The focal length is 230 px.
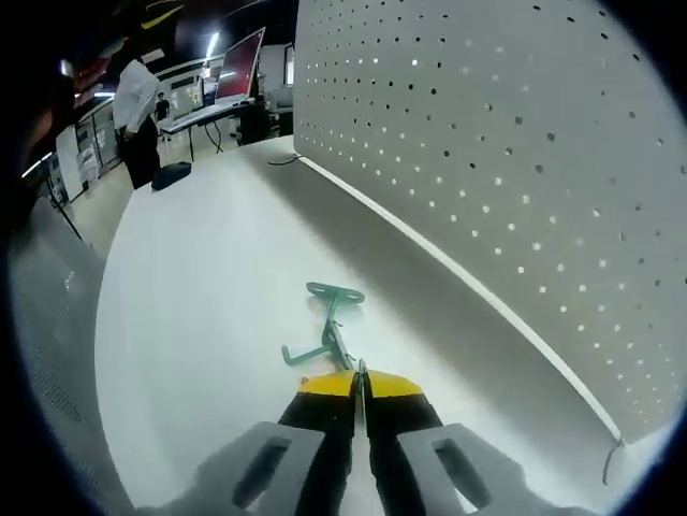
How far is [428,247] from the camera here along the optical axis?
229 mm

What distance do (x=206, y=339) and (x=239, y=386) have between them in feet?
0.16

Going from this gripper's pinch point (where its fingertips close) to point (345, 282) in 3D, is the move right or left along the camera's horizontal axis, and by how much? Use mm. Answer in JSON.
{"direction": "left", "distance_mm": 21}

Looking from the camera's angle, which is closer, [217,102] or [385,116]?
[385,116]

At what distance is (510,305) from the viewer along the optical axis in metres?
0.17

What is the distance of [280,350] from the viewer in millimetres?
143

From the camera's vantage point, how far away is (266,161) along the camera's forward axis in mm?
379

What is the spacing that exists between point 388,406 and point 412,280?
14.1cm

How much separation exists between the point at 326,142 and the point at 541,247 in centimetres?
29.7

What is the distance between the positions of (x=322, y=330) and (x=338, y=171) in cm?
23.0

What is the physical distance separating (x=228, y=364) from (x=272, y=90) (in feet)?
16.39

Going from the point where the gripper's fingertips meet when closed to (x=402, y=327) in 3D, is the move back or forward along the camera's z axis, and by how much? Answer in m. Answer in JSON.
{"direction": "forward", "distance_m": 0.037}

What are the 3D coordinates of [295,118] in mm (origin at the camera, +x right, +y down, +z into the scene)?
(-108, -259, 336)

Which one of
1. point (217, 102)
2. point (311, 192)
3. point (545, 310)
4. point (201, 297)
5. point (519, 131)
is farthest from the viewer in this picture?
point (217, 102)

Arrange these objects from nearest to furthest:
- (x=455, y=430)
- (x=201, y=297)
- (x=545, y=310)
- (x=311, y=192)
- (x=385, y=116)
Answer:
(x=455, y=430)
(x=545, y=310)
(x=201, y=297)
(x=385, y=116)
(x=311, y=192)

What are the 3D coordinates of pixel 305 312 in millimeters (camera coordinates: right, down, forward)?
(-39, 37, 167)

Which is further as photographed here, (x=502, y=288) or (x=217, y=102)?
(x=217, y=102)

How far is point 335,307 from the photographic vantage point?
6.68 inches

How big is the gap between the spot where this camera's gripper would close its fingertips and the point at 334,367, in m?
0.03

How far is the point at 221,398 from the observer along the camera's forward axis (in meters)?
0.11

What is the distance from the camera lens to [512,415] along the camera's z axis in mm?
110

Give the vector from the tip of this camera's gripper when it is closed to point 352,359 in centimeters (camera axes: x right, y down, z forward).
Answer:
(-1.4, 0.9, 1.5)

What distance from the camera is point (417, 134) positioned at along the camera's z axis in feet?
0.58

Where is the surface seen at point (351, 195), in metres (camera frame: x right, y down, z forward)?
(-0.006, -0.092, 0.296)

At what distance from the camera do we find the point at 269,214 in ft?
0.83

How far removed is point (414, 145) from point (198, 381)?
0.863 ft

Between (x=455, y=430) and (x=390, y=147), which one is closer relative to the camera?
(x=455, y=430)
